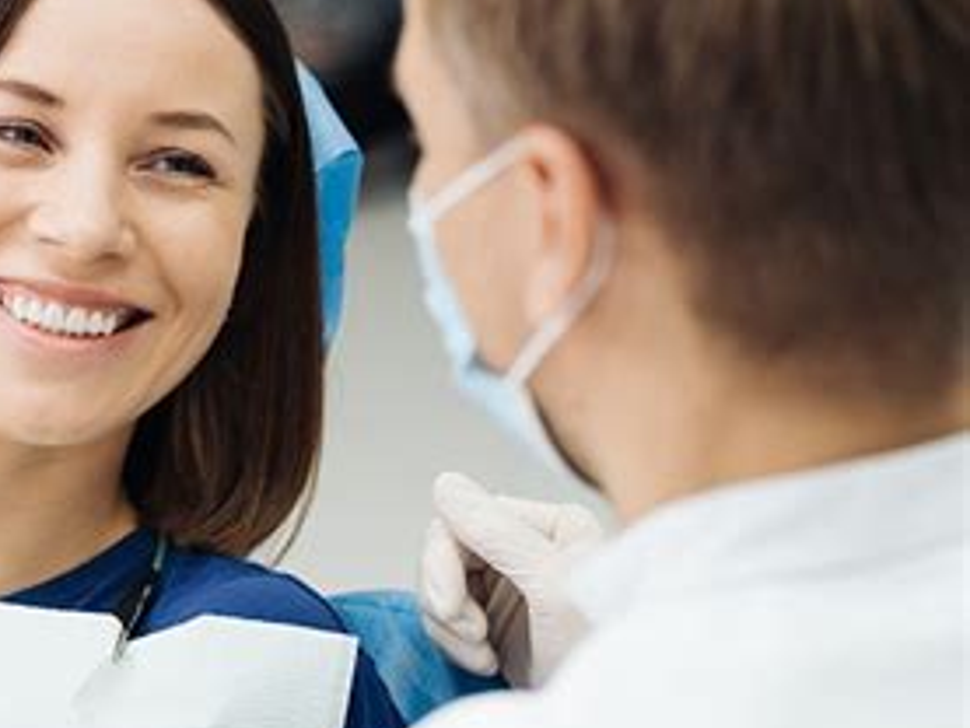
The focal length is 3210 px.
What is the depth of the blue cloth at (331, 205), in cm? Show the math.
Opposite edges: (305, 64), (331, 344)
Real size ≈ 10.8 cm
Size in pixels = √((331 − 305)² + (344 − 64)²) = 281 px
Depth = focal length × real size / size in pixels = 3210 × 10.8 / 281 = 123.4 cm
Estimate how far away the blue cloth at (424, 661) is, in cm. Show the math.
Opposite edges: (340, 592), (420, 720)
Real size ≈ 5.7 cm
Size in pixels = √((420 − 340)² + (720 − 592)²) = 151 px
Depth = focal length × real size / size in pixels = 3210 × 5.7 / 151 = 121.2 cm
